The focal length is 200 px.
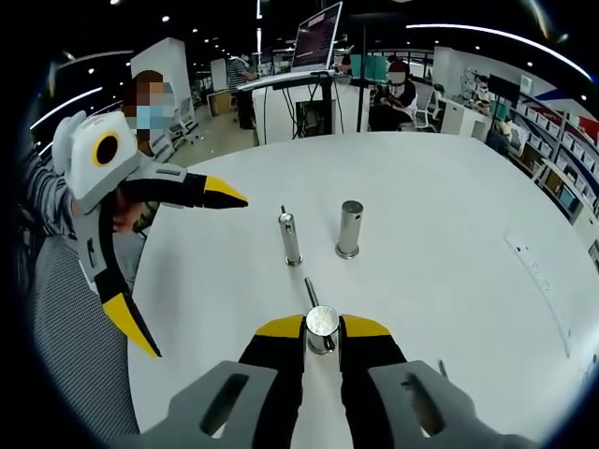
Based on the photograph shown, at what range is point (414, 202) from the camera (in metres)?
0.28

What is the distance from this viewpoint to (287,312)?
6.76 inches

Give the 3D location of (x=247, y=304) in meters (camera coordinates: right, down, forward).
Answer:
(-0.063, 0.075, 0.178)

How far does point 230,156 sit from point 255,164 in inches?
3.79

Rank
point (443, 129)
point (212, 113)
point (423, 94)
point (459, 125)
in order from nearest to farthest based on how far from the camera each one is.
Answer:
point (423, 94)
point (459, 125)
point (443, 129)
point (212, 113)

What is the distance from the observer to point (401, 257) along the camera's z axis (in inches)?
8.25

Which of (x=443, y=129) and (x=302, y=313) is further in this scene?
(x=443, y=129)

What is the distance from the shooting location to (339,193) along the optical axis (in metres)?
0.30

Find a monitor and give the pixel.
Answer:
[318,36]

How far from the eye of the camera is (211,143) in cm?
260.6

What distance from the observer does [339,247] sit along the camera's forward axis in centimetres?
21.8

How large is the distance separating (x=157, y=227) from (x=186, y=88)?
4.29 m

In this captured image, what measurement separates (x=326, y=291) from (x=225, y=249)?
0.435 ft

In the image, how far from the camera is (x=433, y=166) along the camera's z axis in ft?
1.21

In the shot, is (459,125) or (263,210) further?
(459,125)

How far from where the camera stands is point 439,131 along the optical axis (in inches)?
100.44

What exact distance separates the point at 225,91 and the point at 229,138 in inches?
83.03

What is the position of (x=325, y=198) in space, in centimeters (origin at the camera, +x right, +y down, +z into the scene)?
(1.9, -4.4, 28.8)
